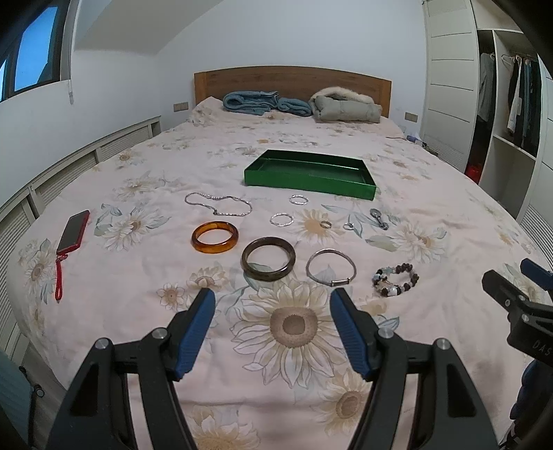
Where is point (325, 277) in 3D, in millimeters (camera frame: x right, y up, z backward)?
(63, -67, -268)

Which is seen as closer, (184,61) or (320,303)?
(320,303)

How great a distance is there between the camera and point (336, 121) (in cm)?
138.8

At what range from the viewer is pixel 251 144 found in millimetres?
833

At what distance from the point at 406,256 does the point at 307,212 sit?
0.193 meters

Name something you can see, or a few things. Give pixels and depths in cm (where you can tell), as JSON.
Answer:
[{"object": "amber bangle", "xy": [215, 238]}, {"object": "strap", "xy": [58, 280]}, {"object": "chain necklace", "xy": [218, 204]}, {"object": "silver bangle", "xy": [331, 267]}, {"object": "dark bangle", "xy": [268, 262]}, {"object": "empty green tray", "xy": [359, 188], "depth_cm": 43.7}]

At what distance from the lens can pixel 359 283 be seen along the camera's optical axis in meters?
0.258

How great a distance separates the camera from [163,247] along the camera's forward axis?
31.3cm

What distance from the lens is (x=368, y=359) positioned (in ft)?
0.201

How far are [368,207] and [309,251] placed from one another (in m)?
0.200

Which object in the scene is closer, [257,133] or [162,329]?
[162,329]

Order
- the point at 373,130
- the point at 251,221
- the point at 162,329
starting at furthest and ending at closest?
the point at 373,130
the point at 251,221
the point at 162,329

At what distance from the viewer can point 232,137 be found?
3.193 feet

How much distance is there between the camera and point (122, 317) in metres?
0.205

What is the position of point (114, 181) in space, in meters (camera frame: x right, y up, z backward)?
(-0.530, 0.150, -0.546)

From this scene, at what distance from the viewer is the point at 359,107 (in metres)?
1.322

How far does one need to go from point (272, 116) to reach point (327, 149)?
2.889 feet

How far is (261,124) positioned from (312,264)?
122.6cm
